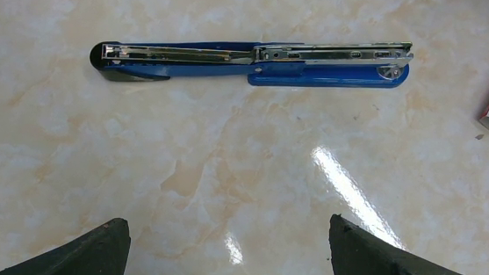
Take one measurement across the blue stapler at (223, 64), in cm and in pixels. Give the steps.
Physical size ~ 27.9 cm
Opposite edges: (91, 64), (408, 65)
Size in the image = sqrt((408 - 91)**2 + (65 - 64)**2) = 317 px
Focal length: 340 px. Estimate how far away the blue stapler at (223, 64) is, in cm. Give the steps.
Distance from the camera = focal length * physical size / size in the image = 340 * 27.9 / 317 = 29.9 cm
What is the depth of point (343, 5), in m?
0.338
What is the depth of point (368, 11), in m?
0.338
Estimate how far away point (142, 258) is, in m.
0.291
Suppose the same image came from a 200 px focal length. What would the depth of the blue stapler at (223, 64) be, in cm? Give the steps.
Distance from the camera = focal length * physical size / size in the image = 200 * 27.9 / 317 = 17.6 cm
